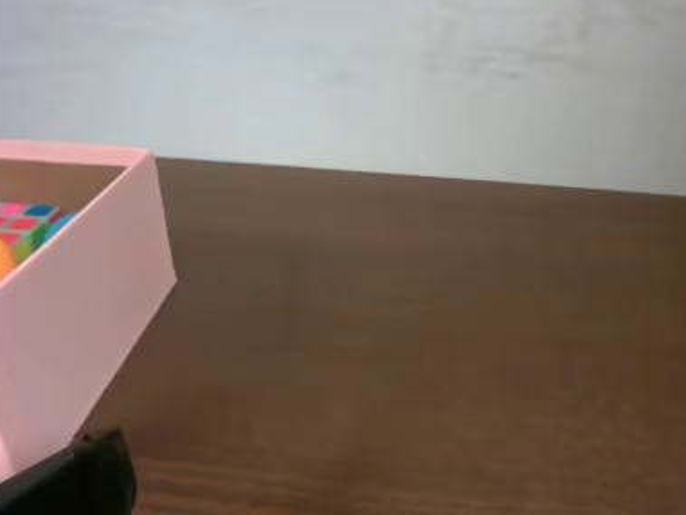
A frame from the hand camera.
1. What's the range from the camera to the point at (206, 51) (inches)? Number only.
22.9
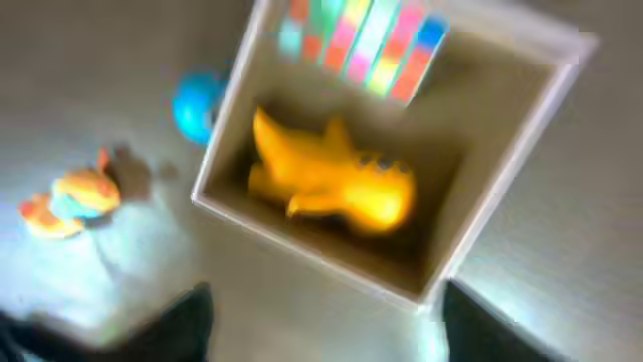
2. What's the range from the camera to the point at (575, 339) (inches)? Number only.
12.2
